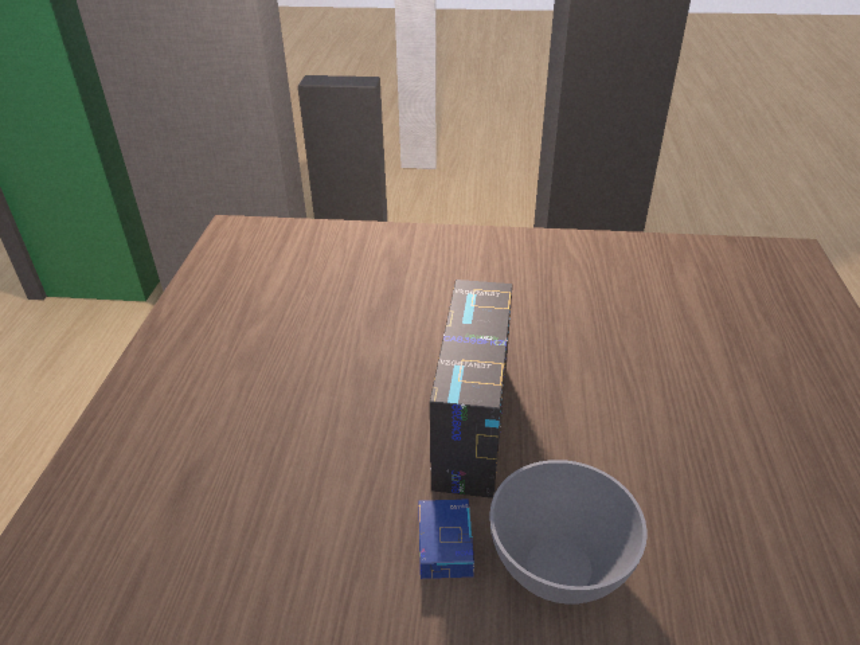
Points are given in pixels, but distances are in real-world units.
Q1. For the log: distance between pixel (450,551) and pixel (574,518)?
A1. 117 mm

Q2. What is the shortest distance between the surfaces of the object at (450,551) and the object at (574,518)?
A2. 24 mm

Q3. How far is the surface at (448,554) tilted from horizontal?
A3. 1°

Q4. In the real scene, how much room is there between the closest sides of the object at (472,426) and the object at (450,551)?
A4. 22 mm

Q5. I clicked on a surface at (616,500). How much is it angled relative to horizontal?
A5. 77°

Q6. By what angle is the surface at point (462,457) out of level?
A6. 90°

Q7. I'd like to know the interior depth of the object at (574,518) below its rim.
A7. 65 mm

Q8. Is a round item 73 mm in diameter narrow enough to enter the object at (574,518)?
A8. yes

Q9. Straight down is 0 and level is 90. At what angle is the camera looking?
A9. 52°

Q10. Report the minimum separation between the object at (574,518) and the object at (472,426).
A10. 27 mm

